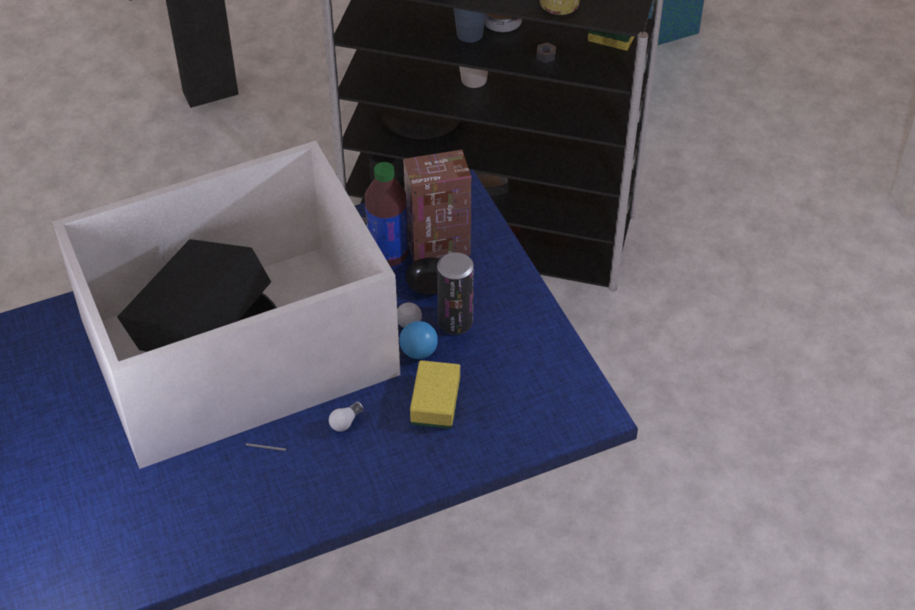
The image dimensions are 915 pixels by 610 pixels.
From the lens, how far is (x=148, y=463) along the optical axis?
207.3 centimetres

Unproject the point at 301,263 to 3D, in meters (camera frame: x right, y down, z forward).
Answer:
(-0.247, -0.065, 2.326)

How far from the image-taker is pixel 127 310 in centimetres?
208.4

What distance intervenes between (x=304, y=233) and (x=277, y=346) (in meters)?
0.338

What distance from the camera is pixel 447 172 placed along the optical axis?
221.6 cm

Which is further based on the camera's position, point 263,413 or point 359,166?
point 359,166

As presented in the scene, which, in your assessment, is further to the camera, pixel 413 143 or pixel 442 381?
pixel 413 143

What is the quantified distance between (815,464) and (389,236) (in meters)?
1.341

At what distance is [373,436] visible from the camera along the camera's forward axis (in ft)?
6.920

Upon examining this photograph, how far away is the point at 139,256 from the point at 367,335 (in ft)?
1.246

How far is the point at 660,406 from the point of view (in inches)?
129.28

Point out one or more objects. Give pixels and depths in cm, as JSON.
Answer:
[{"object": "can", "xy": [455, 293], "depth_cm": 215.7}]

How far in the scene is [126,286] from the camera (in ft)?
7.287

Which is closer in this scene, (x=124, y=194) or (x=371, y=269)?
(x=371, y=269)

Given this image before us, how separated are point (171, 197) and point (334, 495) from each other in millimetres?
495

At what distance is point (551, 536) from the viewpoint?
306.2 centimetres

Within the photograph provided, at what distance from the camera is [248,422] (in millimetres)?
2105

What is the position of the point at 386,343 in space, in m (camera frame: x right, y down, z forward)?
(-0.102, 0.055, 2.114)
